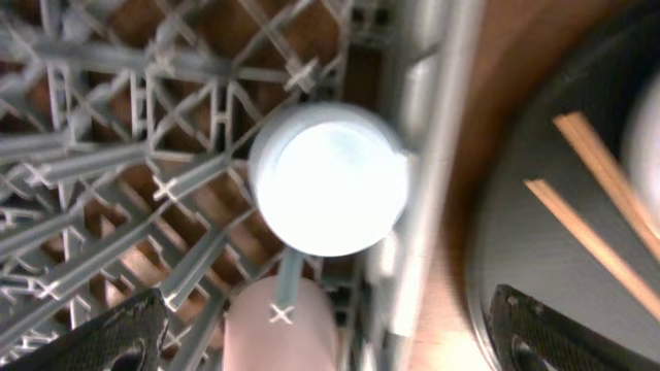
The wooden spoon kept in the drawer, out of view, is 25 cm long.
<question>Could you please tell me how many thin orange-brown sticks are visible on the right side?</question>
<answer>There are two thin orange-brown sticks.</answer>
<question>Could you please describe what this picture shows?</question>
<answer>A blurry close-up looks down on a grey rack with a lattice base holding a round white object and a pinkish one, beside a dark rounded item with two thin orange-brown sticks on a brown surface, with dark gripper fingers at the bottom corners.</answer>
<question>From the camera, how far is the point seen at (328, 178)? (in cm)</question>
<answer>12</answer>
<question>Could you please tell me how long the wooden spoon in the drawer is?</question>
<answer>The wooden spoon is 25 cm long.</answer>
